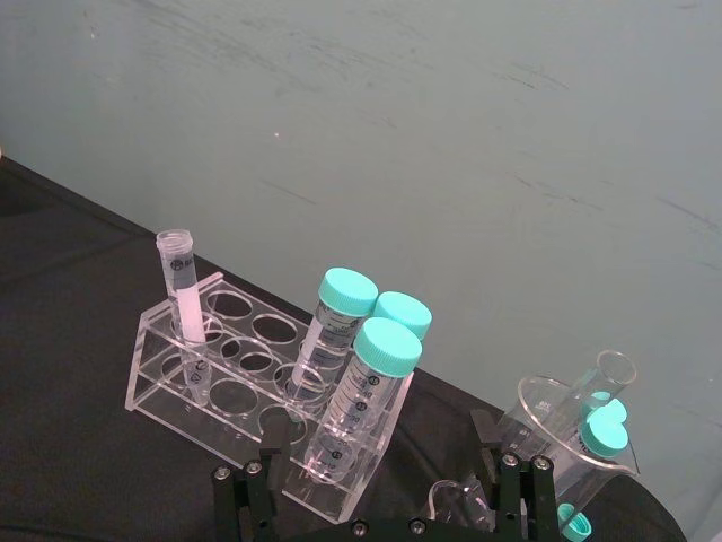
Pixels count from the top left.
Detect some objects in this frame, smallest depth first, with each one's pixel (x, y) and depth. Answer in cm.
1. centrifuge tube with teal cap: [386, 351], 23.4 cm
2. teal cap: [386, 346], 23.6 cm
3. teal cap: [604, 435], 24.6 cm
4. centrifuge tube with teal cap: [602, 435], 24.6 cm
5. centrifuge tube with teal cap: [346, 297], 25.2 cm
6. teal cap: [346, 291], 25.3 cm
7. teal cap: [401, 307], 26.3 cm
8. clear glass beaker: [464, 503], 31.1 cm

